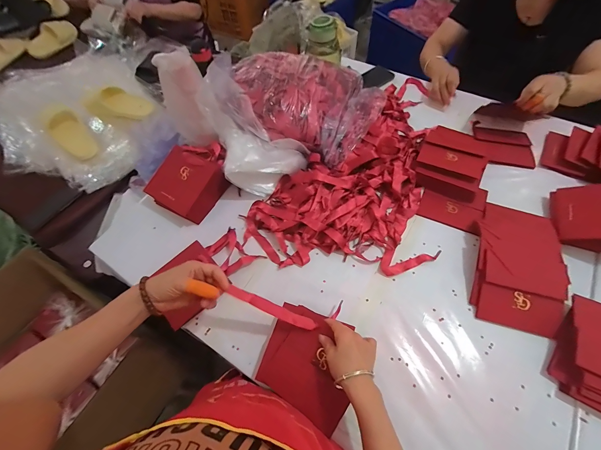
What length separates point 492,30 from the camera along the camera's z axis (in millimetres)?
975

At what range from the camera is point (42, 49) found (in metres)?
1.364

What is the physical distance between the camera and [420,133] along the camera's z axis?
30.15 inches

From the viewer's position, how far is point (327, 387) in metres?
0.453

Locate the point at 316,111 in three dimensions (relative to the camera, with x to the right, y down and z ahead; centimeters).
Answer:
(3.9, -28.2, 68.6)

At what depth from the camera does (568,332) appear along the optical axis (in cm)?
48.8

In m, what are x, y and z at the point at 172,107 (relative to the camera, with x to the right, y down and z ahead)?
(-0.313, -0.289, 0.678)

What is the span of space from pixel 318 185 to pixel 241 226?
209 millimetres

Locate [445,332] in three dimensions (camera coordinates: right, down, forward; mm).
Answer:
(274, 204, 524)

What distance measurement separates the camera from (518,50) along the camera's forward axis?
0.935m

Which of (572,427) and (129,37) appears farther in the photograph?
(129,37)

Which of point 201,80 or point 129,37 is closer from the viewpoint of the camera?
point 201,80

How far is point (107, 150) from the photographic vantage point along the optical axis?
0.906m

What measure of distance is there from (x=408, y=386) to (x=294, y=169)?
508mm

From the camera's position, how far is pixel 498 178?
71.1 cm

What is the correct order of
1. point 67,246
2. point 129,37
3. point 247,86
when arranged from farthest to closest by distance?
point 129,37 > point 67,246 > point 247,86

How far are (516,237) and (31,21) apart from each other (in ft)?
7.109

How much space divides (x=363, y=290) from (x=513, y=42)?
1029mm

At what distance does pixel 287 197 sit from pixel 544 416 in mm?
608

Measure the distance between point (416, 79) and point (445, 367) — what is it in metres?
0.852

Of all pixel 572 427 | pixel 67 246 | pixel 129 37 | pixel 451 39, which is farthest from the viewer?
pixel 129 37

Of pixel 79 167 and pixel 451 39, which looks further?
pixel 451 39

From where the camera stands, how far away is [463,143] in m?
0.706
